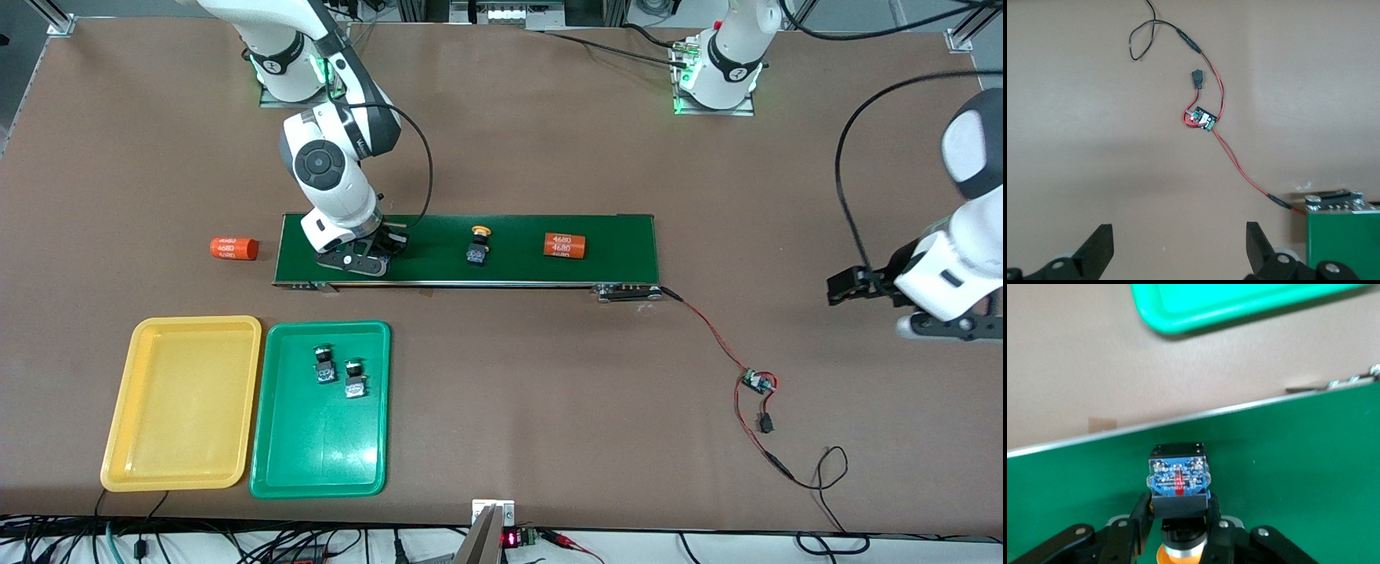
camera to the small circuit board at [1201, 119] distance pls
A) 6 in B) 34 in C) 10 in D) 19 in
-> D)
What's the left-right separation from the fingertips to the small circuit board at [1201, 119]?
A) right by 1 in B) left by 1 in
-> A)
